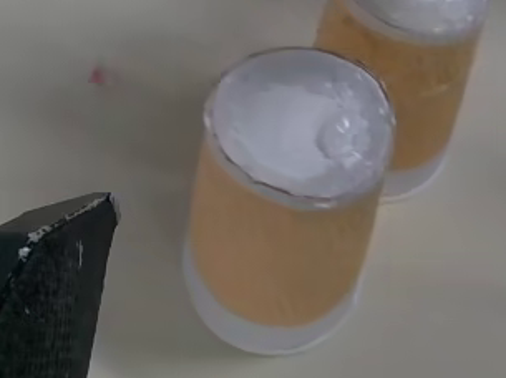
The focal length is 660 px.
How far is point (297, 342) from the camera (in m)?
0.222
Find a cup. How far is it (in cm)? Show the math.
Location: (301, 123)
Edges: (195, 188), (375, 214)
Size in pixels = sqrt((375 - 195)^2 + (214 - 188)^2) = 182 px
True size ≈ 5.2 cm
Distance from the camera = focal length * true size / size in pixels = 660 * 5.2 / 182 = 18.9 cm
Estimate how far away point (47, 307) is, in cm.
7.5
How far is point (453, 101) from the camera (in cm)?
23.6
